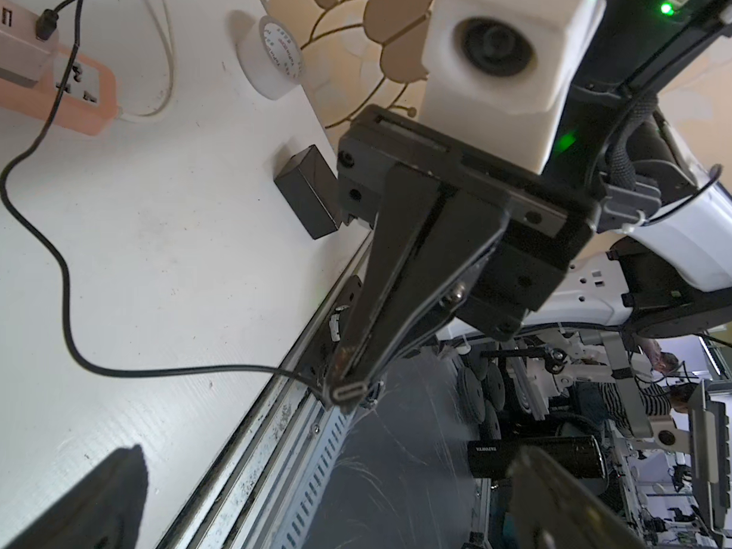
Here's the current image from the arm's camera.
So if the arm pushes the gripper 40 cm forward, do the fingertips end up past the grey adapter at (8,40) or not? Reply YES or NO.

YES

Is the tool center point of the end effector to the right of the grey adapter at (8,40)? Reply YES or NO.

YES

